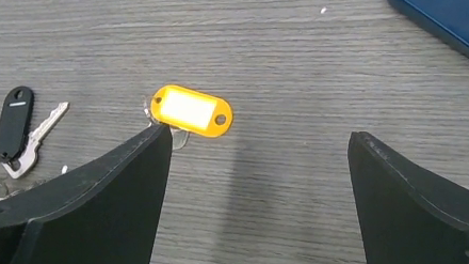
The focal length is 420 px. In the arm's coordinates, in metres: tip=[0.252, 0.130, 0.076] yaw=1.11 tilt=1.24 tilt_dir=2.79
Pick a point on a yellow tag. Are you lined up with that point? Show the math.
Yellow tag: pixel (176, 106)
Where the gripper would land, going straight down: (294, 171)
Error right in the image ≈ -0.064 m
Error up in the image ≈ 0.036 m
Image right, in the arm's axes = (cos(yaw), sin(yaw)) = (cos(1.11), sin(1.11)) = (0.445, 0.896)
Image up, in the arm's axes = (-sin(yaw), cos(yaw)) = (-0.896, 0.445)
Move = error right · image right + error up · image up = -0.064 · (0.445, 0.896) + 0.036 · (-0.896, 0.445) = (-0.061, -0.041) m
New position = tip + move = (0.252, 0.130) + (-0.061, -0.041) = (0.191, 0.089) m
Distance to move = √((-0.061)² + (-0.041)²) = 0.073 m
Lined up (within 0.02 m)? 0.073 ≥ 0.02, so no
